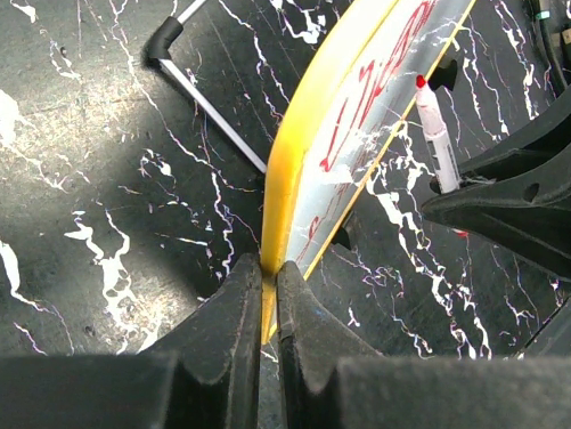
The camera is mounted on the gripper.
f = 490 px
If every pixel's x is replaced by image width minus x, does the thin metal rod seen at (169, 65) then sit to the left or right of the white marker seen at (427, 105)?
right

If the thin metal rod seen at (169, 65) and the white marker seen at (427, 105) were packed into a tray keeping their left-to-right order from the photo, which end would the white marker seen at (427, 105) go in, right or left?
right

